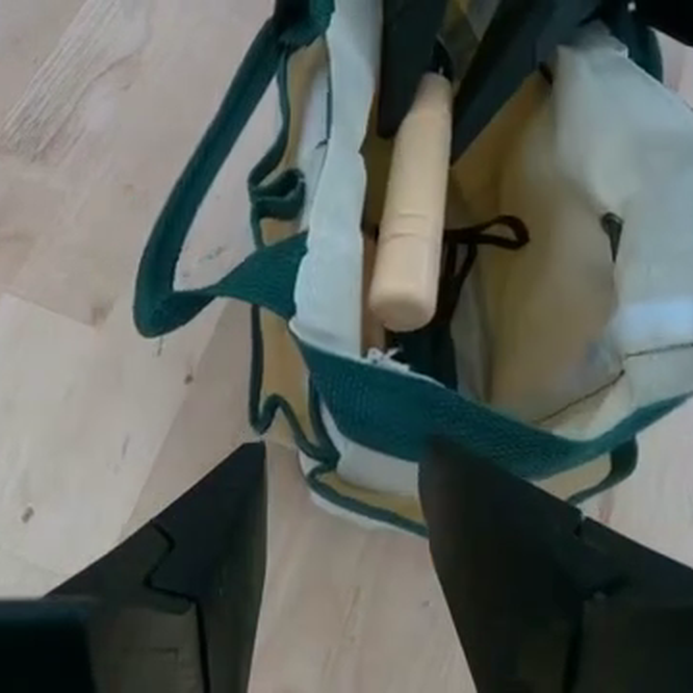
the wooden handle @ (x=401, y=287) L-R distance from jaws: right by 0.02 m
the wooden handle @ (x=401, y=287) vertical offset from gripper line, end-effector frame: up by 0.02 m
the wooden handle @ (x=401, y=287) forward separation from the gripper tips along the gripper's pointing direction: 0.05 m
